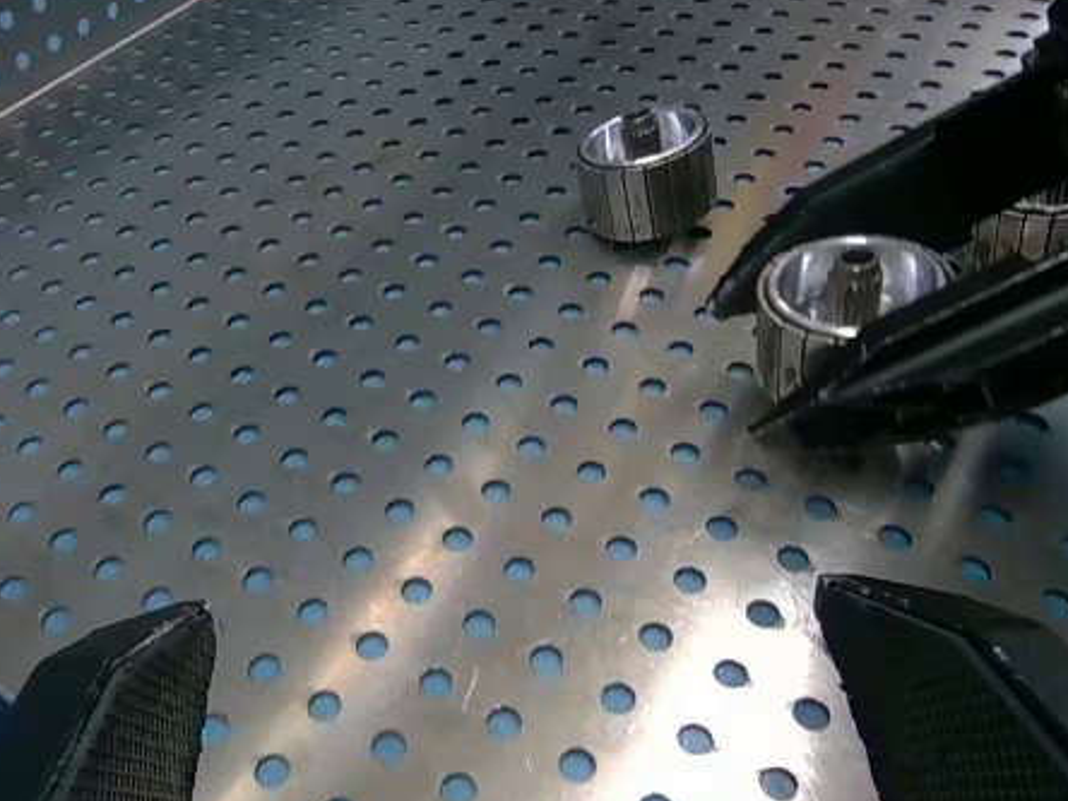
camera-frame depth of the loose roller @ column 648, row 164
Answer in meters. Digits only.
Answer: 0.243
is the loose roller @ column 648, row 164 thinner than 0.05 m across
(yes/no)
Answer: yes
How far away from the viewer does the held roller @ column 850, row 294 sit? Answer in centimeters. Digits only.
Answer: 18.1
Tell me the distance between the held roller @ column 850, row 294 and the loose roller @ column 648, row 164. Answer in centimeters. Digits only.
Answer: 8.1
